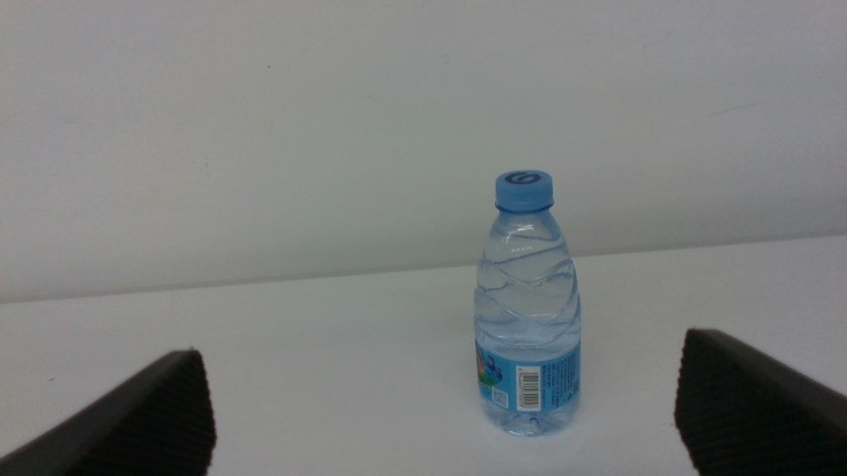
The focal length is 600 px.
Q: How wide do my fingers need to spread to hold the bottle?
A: Probably around 6 cm.
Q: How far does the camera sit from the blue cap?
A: Around 31 cm.
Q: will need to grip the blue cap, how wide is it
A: It measures about 3 cm.
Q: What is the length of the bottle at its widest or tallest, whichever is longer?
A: I'd say 16 cm.
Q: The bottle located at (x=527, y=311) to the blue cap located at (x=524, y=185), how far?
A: I get 7 cm.
